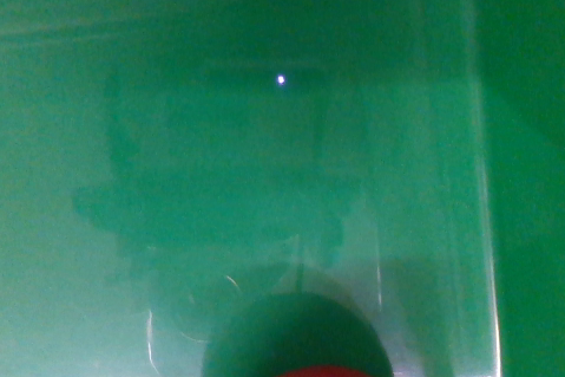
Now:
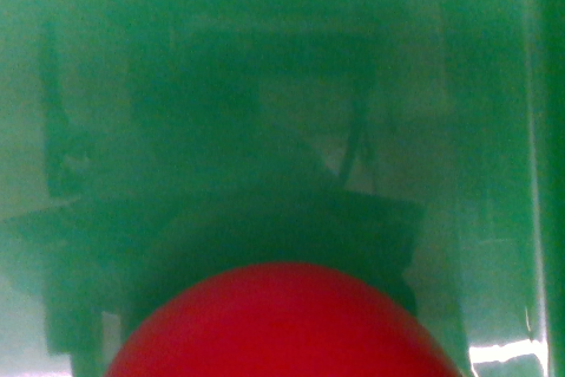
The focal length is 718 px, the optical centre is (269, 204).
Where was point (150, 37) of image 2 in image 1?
[242, 216]
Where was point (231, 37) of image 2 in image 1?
[293, 215]
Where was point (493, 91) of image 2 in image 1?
[461, 247]
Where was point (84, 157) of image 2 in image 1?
[198, 291]
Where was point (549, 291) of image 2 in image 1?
[502, 376]
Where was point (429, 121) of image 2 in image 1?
[420, 266]
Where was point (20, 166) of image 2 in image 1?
[158, 296]
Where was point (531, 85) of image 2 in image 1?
[485, 243]
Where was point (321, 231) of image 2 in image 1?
[349, 336]
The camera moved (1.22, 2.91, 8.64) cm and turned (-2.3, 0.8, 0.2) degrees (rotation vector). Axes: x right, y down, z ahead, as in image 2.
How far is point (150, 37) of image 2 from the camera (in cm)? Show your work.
Same point in image 1: (242, 216)
Lens distortion: small
Without the rotation = (242, 216) rotated by (2.3, -0.8, -0.2) degrees = (232, 187)
Shift in y = 187 - 37 = 150 px
Pixels from centre = 187 - 204 = -17 px
Depth = (focal length * move down - pixels from centre * move ahead) / shift = (718 * 2.91 - (-17) * 8.64) / 150 = (2089.38 - (-146.88)) / 150 = 2236.26 / 150 = 14.9 cm
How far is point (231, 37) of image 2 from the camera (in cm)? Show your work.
Same point in image 1: (293, 215)
Lens distortion: small
Without the rotation = (293, 215) rotated by (2.3, -0.8, -0.2) degrees = (283, 186)
Shift in y = 186 - 37 = 149 px
Pixels from centre = 186 - 204 = -18 px
Depth = (focal length * move down - pixels from centre * move ahead) / shift = (718 * 2.91 - (-18) * 8.64) / 149 = (2089.38 - (-155.52)) / 149 = 2244.9 / 149 = 15.1 cm
